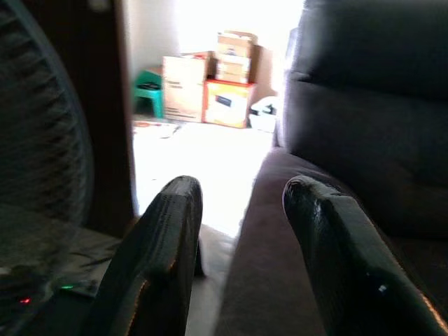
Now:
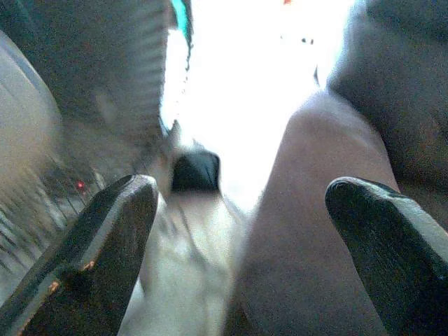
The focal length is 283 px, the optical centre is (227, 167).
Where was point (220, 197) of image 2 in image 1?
[205, 281]
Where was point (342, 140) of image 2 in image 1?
hidden
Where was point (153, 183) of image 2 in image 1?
on the gripper
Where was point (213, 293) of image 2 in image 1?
out of view
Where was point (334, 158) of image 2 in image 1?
hidden
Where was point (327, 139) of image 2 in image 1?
hidden
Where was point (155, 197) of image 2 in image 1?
on the gripper
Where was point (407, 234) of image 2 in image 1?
on the gripper
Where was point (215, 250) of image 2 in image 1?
out of view
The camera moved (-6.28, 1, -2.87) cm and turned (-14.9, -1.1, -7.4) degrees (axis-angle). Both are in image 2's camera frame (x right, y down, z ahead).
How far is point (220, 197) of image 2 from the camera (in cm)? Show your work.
In image 1: (205, 281)
Lens distortion: small
With the camera's turn undone = (205, 281) rotated by (14.9, 1.1, 7.4) degrees = (203, 199)
Parallax in x = 203 - 220 = -17 px
Pixels from centre = 203 - 227 = -24 px
Depth = (focal length * move right - pixels from centre * move ahead) / parallax = (283 * (-6.28) - (-24) * (-2.87)) / (-17) = (-1777.24 - 68.88) / (-17) = -1846.12 / (-17) = 108.6 cm
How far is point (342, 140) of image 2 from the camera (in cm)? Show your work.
In image 1: hidden, so can't triangulate
Depth by eye ≈ 51.1 cm
